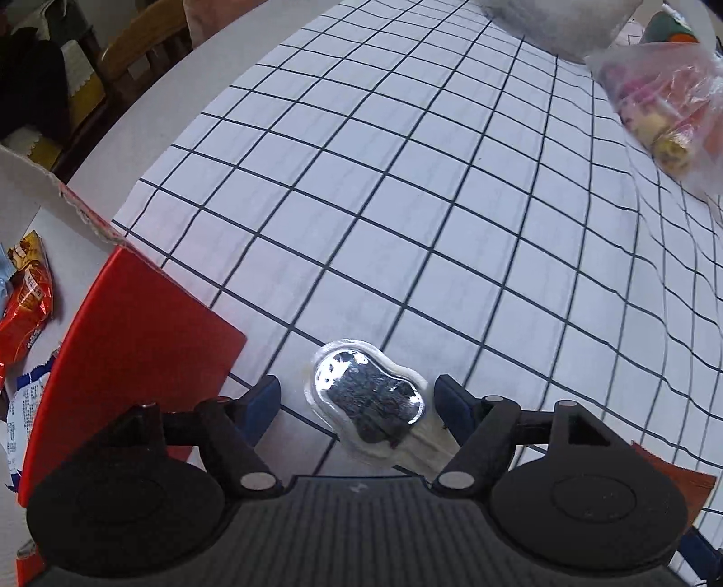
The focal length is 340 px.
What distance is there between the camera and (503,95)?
0.239 meters

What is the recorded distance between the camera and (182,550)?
37 millimetres

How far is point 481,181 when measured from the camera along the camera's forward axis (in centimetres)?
20.6

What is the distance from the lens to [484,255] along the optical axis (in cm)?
18.9

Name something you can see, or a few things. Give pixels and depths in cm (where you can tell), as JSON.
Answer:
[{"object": "red snack packet", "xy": [27, 312]}, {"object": "red box", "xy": [131, 348], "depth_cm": 8.7}, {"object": "clear-wrapped dark snack", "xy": [368, 402]}]

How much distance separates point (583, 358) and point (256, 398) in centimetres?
18.0

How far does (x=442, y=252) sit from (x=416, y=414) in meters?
0.091

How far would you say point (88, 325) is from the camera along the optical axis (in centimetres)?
6.8

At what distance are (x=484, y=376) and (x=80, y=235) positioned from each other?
0.299m

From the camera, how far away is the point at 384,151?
0.213 m

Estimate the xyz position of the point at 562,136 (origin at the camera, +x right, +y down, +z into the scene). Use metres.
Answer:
(0.175, -0.141, 0.225)

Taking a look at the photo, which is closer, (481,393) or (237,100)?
(481,393)

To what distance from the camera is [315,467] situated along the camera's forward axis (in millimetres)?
153

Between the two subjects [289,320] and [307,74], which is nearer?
[289,320]

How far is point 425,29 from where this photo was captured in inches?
10.86

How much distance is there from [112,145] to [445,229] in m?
0.301

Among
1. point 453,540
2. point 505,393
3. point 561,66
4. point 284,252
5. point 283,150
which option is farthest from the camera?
point 561,66

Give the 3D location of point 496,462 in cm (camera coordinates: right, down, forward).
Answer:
(3.2, 3.8, 6.7)
